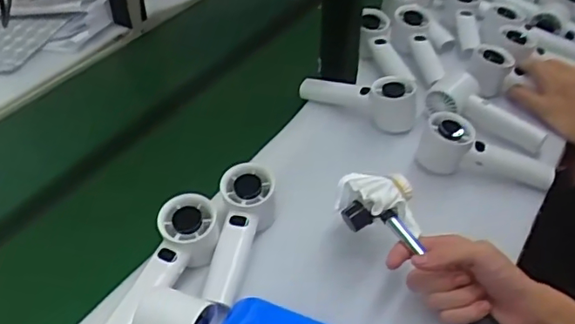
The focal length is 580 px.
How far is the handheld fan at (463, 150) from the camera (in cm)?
72.0
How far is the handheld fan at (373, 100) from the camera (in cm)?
79.0
